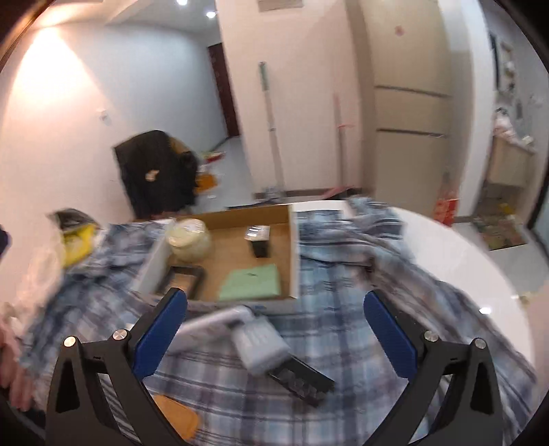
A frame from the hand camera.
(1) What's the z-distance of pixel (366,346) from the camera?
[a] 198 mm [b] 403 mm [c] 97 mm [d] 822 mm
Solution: a
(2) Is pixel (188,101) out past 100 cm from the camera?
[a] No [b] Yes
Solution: b
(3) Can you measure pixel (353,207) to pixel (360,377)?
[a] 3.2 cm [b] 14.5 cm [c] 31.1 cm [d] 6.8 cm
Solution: c
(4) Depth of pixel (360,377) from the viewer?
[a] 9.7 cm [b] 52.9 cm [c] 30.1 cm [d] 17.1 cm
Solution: d
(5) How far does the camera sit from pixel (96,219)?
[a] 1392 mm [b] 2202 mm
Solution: a
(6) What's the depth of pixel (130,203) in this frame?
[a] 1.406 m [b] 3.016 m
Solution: a
